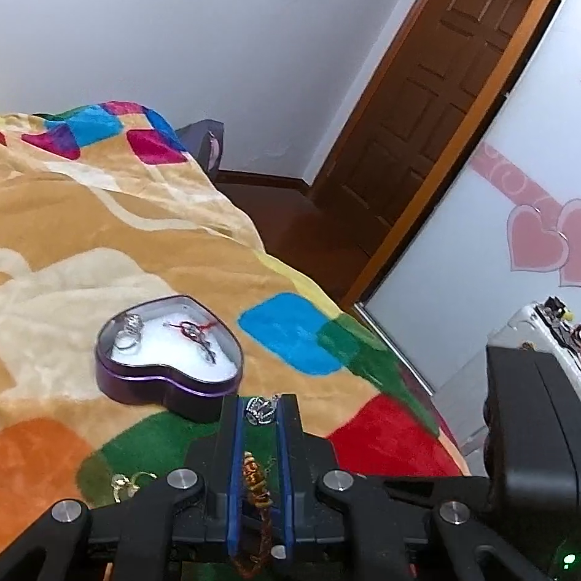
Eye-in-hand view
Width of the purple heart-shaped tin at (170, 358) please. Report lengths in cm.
10.1 cm
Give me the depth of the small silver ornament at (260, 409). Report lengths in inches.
4.9 in
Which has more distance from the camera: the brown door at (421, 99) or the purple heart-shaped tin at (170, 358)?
The brown door
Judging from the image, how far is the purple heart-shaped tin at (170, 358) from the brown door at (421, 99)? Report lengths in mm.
2028 mm
